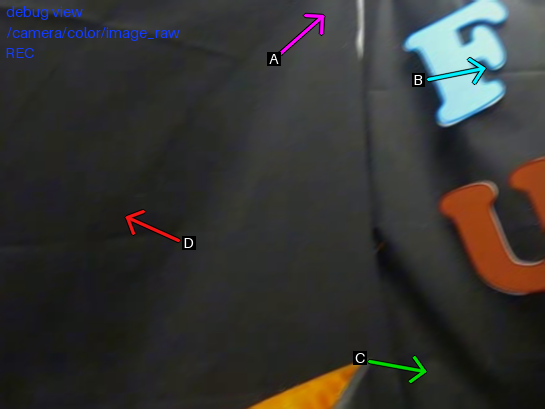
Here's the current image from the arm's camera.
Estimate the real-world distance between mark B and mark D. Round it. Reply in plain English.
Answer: The Euclidean distance from mark B to mark D measures 30in.
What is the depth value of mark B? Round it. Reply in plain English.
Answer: The range from the camera to mark B is 29in.
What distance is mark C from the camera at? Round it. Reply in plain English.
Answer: In this image, the depth of mark C is roughly 36in.
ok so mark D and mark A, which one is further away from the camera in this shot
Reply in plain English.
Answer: For mark D versus mark A, the deeper object is mark A.
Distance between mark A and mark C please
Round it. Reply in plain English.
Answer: Measured in 3D, the distance from mark A to mark C is 39in.
